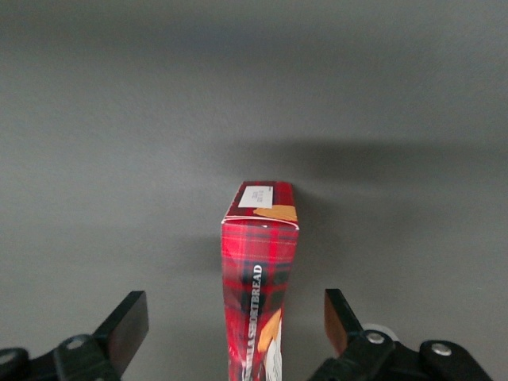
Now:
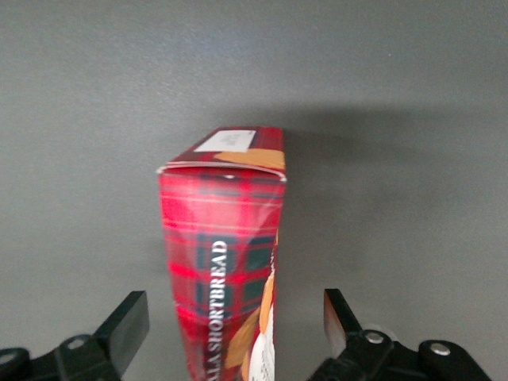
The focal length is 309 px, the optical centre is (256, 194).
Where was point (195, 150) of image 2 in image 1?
[239, 205]
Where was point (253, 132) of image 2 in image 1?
[271, 188]
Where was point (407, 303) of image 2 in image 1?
[386, 319]
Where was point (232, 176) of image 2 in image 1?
[266, 226]
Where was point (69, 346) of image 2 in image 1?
on the gripper
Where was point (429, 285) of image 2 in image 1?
[403, 304]
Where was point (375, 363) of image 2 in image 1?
on the gripper
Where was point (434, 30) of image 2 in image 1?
[395, 118]
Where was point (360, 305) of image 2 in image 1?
hidden
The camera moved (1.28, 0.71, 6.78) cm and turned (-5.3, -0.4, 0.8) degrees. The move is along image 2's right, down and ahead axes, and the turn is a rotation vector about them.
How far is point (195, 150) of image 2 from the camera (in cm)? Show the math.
Same point in image 1: (239, 205)
Lens distortion: small
Without the rotation = (239, 205) rotated by (5.3, 0.4, -0.8) degrees = (241, 177)
Disparity in x = 241 - 195 = 46 px
Pixels from centre = 241 - 256 = -15 px
Depth = (focal length * move right - pixels from centre * move ahead) / disparity = (309 * 1.28 - (-15) * 6.78) / 46 = (395.52 - (-101.7)) / 46 = 497.22 / 46 = 10.8 cm
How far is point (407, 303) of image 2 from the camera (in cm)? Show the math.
Same point in image 1: (386, 319)
Lens distortion: small
Without the rotation = (386, 319) rotated by (5.3, 0.4, -0.8) degrees = (386, 285)
Disparity in x = 386 - 407 = -21 px
Pixels from centre = 386 - 256 = 130 px
Depth = (focal length * move right - pixels from centre * move ahead) / disparity = (309 * 1.28 - 130 * 6.78) / (-21) = (395.52 - 881.4) / (-21) = -485.88 / (-21) = 23.1 cm
